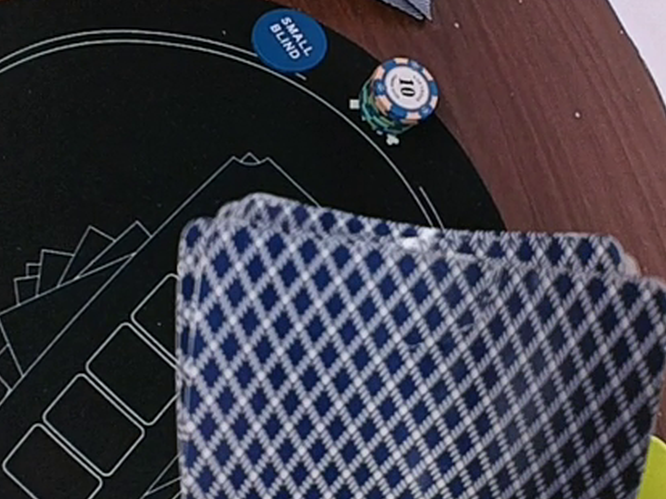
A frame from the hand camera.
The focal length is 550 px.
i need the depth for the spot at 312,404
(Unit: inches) It's about 2.3 inches away.
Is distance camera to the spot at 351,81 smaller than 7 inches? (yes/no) no
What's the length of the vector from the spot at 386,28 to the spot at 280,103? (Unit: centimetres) ~10.5 centimetres
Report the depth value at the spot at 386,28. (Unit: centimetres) 36.2 centimetres from the camera.
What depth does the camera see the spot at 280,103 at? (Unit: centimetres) Roughly 32.1 centimetres from the viewpoint.
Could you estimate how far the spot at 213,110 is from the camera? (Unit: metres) The camera is 0.306 metres from the spot at 213,110.
